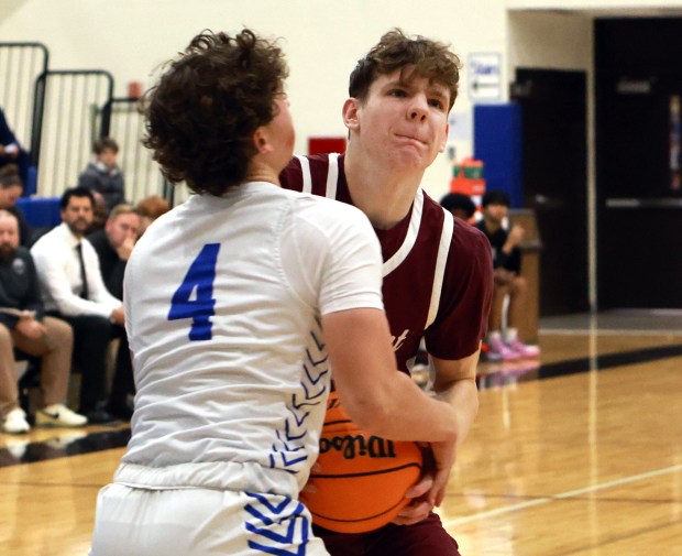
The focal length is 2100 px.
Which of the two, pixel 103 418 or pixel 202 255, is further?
pixel 103 418

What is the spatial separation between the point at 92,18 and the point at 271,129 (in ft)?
62.2

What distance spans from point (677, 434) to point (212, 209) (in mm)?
8580

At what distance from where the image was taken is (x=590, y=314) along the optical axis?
75.5ft

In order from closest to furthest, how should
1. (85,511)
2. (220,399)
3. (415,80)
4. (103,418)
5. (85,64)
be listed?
(220,399) → (415,80) → (85,511) → (103,418) → (85,64)

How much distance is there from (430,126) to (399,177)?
139mm

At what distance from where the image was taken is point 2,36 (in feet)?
72.9

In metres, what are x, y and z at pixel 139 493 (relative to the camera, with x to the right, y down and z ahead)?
(-0.29, 0.31, 2.99)

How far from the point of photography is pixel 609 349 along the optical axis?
17658 millimetres

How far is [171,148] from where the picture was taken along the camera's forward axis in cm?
306

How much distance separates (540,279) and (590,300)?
4.96ft

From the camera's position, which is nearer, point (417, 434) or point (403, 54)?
point (417, 434)

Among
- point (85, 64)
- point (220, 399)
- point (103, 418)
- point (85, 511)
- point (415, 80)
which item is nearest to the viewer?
point (220, 399)

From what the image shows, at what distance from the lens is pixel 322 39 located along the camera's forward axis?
821 inches

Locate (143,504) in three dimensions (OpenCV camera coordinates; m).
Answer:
(-0.28, 0.32, 2.97)

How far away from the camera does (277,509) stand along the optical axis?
9.68 feet

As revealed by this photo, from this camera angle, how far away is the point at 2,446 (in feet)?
36.0

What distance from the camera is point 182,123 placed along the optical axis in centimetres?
302

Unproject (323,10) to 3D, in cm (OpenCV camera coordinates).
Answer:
(-17, -266, 2087)

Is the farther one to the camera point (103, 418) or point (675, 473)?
point (103, 418)

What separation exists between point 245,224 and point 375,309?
259mm

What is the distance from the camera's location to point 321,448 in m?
3.73

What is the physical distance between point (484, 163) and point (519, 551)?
41.6 feet
